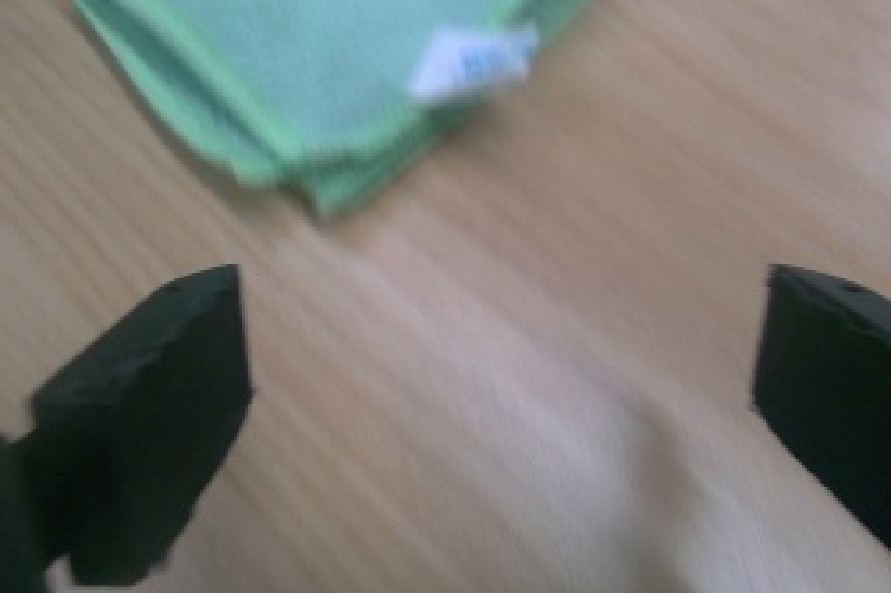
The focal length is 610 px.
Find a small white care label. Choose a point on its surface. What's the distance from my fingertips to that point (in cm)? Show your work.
Where the fingertips would meet: at (494, 305), depth ≈ 11.2 cm
Small white care label: at (474, 62), depth ≈ 15.3 cm
Ahead = object depth - fingertip depth = 15.3 - 11.2 = 4.1 cm
Right of the fingertips ≈ -0.2 cm
Down from the fingertips ≈ -5.8 cm
Straight-line distance = √(ahead² + right² + down²) = √(4.1² + (-0.2)² + (-5.8)²) = 7.1 cm
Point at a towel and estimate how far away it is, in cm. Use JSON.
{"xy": [265, 26], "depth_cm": 18.3}
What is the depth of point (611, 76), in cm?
17.4
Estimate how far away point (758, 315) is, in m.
0.138
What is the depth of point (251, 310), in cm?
14.3
